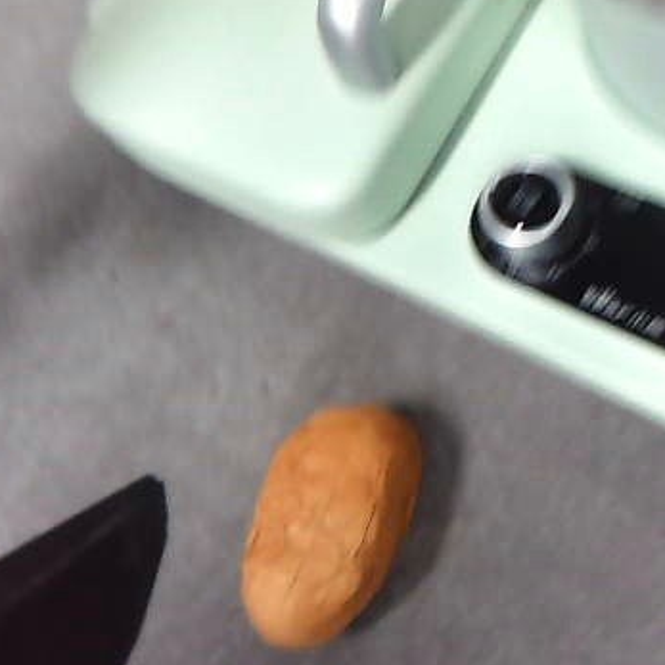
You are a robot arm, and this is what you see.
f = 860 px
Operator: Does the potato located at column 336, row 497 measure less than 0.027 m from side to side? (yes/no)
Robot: no
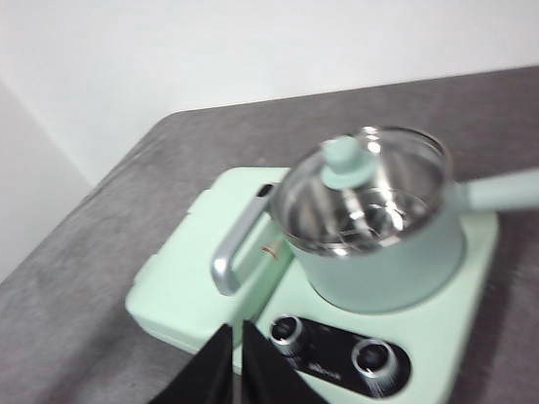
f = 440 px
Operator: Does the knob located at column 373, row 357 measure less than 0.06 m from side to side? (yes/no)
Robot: yes
